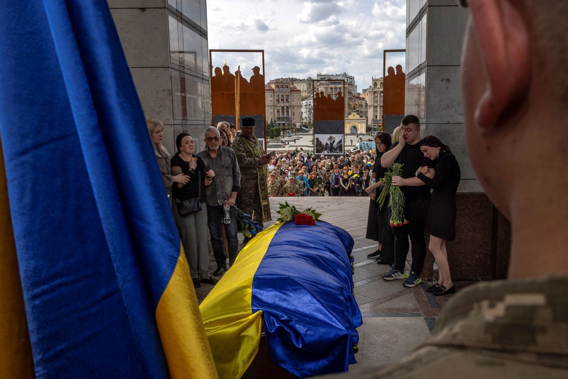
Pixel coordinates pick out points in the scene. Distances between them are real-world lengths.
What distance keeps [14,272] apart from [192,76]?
5.69 m

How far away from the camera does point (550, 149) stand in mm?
447

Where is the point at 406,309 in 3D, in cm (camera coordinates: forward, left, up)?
(492, -126, -124)

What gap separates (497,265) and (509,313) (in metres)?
5.68

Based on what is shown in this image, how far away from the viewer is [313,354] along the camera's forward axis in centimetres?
311

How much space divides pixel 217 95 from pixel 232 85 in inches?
22.7

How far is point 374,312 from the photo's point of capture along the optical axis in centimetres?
487

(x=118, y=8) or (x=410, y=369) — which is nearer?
(x=410, y=369)

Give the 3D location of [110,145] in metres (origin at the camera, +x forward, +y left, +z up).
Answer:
(1.05, 0.38, 0.10)

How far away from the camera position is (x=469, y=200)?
5526mm

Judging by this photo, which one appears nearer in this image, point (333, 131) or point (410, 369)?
point (410, 369)

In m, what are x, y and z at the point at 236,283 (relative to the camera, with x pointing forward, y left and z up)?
(3.49, 0.34, -0.68)

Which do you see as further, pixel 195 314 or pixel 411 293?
pixel 411 293

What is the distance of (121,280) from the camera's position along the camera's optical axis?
1015mm

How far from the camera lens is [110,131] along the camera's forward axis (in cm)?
104

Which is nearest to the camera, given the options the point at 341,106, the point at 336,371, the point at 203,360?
the point at 203,360

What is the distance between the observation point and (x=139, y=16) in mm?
5489

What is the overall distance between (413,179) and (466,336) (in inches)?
194

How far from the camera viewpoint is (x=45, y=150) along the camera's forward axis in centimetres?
101

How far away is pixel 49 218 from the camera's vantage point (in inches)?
39.1

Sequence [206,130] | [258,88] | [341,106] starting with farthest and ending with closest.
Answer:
1. [341,106]
2. [258,88]
3. [206,130]

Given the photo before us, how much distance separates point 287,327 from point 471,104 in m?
2.77

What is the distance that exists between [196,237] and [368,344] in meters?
2.45
